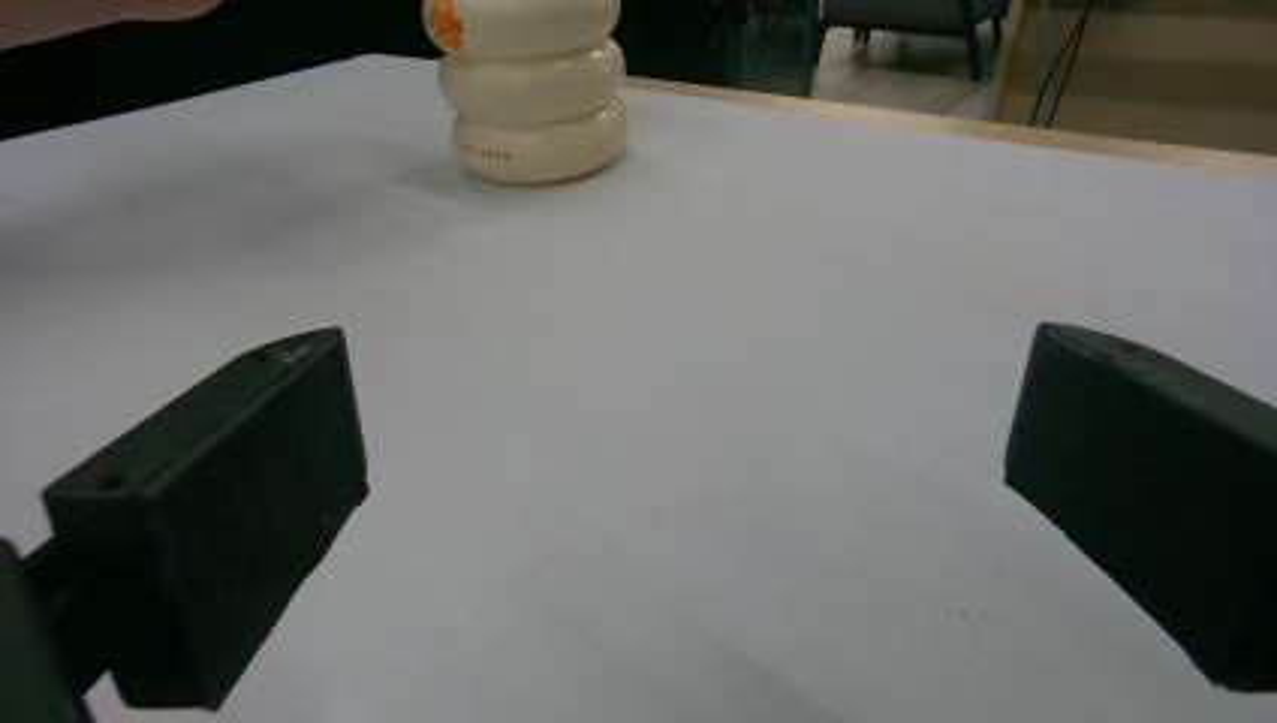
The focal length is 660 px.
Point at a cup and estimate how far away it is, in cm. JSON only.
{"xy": [537, 91], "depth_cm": 33.0}
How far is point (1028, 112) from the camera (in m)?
1.329
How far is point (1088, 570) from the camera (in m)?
0.150
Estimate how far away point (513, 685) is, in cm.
13.8
